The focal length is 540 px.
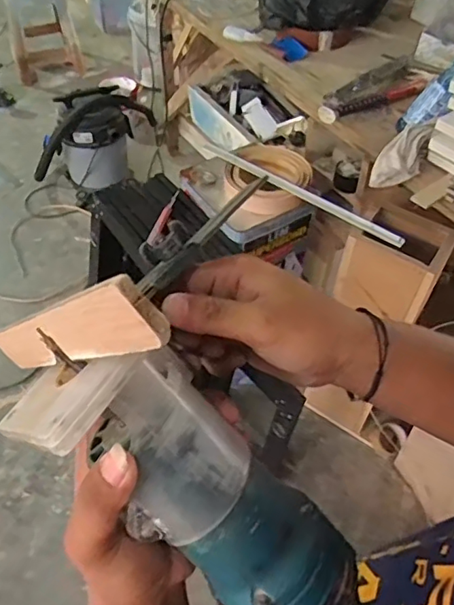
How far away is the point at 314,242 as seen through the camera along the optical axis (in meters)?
1.416

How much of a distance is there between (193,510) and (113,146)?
1.930 metres

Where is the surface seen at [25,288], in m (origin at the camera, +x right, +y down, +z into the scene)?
(-0.732, -0.051, 1.905)

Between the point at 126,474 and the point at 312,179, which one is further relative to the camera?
the point at 312,179

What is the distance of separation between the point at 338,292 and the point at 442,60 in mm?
533

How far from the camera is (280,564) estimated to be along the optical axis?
30.2cm

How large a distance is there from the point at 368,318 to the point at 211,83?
1.364m

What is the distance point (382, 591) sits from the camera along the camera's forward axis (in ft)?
1.213

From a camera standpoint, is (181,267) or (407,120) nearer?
(181,267)

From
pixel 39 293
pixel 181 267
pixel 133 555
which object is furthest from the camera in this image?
pixel 39 293

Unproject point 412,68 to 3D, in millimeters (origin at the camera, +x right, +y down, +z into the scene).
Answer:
(436, -554, 1246)

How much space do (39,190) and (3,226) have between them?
0.223m

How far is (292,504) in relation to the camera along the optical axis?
0.324 m

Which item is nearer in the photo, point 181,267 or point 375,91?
point 181,267

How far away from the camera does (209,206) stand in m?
1.135

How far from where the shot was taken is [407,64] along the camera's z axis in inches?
49.40

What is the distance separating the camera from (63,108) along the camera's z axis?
1959mm

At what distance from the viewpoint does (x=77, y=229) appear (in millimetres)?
2109

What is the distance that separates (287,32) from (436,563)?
47.45 inches

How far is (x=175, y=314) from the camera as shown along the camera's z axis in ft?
0.975

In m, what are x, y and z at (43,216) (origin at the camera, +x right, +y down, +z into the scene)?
(-0.758, -0.354, 2.140)

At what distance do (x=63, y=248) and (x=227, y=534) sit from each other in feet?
6.246

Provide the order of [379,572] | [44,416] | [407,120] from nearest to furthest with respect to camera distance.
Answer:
[44,416]
[379,572]
[407,120]
